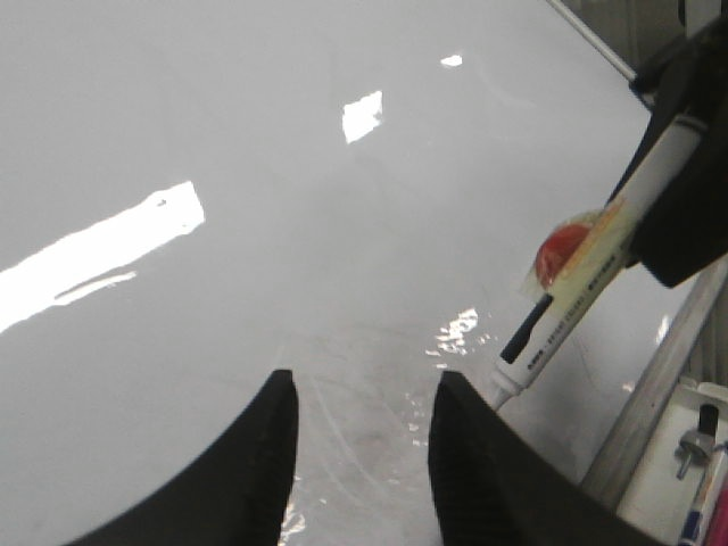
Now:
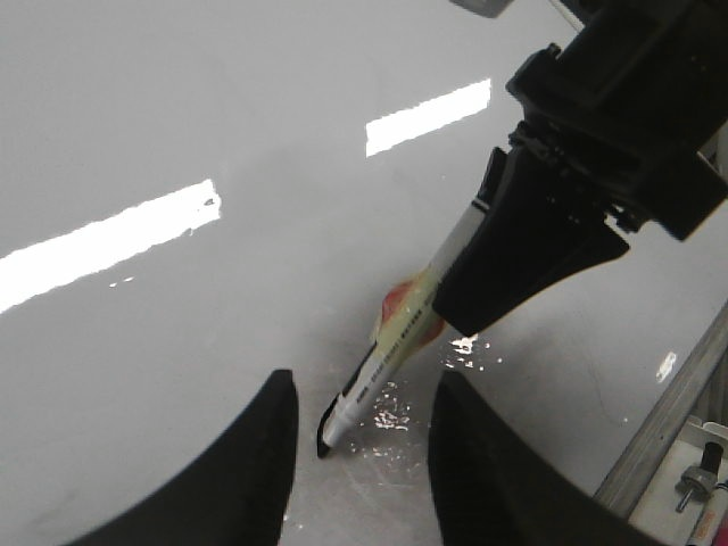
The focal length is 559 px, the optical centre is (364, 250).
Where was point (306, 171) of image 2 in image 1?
[269, 162]
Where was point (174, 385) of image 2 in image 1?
[141, 395]
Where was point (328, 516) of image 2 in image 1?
[314, 516]
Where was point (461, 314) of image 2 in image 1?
moved
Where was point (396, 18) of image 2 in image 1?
[353, 0]
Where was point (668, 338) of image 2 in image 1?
[653, 303]
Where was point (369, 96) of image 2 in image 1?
[330, 81]
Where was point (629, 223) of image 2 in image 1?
moved
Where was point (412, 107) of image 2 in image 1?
[376, 90]
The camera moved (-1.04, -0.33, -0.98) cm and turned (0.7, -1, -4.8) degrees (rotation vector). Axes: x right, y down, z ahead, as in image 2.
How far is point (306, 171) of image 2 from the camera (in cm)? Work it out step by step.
Match in image 1: (269, 162)
Lens distortion: small
Corrected for the turn = (269, 162) rotated by (-0.7, 1, 4.8) degrees = (287, 162)
Shift in x = 287 − 306 = -19 px
Pixels from centre = 287 − 364 = -77 px
Depth = (focal length × move right − pixels from centre × move ahead) ÷ shift = (559 × (-1.04) − (-77) × (-0.98)) ÷ (-19) = (-581.36 − 75.46) ÷ (-19) = -656.82 ÷ (-19) = 34.6 cm
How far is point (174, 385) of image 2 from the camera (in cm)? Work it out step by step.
Match in image 1: (141, 395)
Lens distortion: small
Corrected for the turn = (141, 395) rotated by (-0.7, 1, 4.8) degrees = (140, 383)
Shift in x = 140 − 174 = -34 px
Pixels from centre = 140 − 364 = -224 px
Depth = (focal length × move right − pixels from centre × move ahead) ÷ shift = (559 × (-1.04) − (-224) × (-0.98)) ÷ (-34) = (-581.36 − 219.52) ÷ (-34) = -800.88 ÷ (-34) = 23.6 cm
